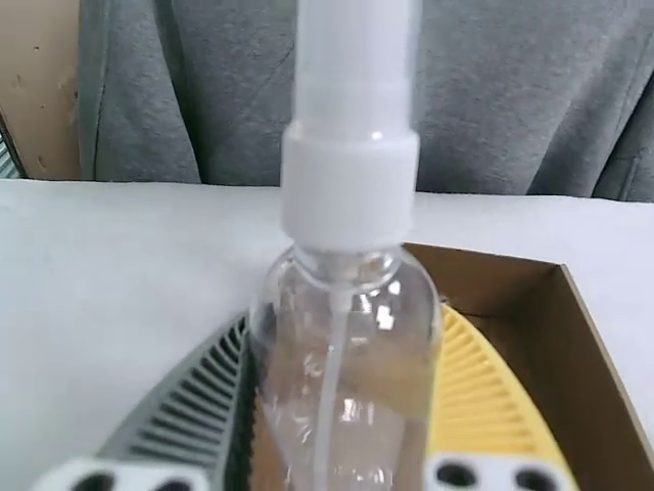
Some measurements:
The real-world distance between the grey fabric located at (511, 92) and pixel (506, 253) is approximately 12.1 centimetres.
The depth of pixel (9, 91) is 74.3 centimetres.
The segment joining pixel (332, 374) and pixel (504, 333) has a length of 21.1 centimetres.
